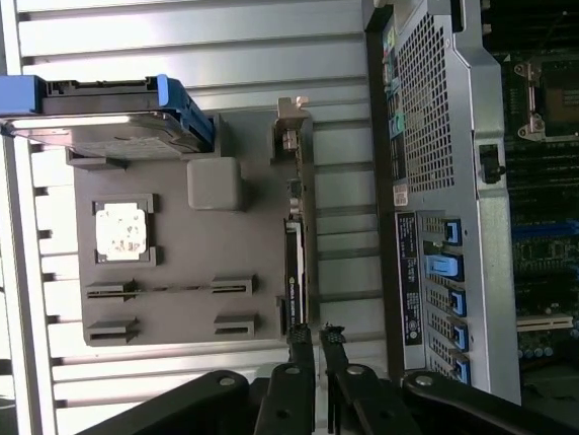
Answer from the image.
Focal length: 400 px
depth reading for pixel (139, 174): 36.3cm
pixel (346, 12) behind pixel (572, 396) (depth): 6.9cm
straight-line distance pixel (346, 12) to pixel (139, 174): 24.1cm
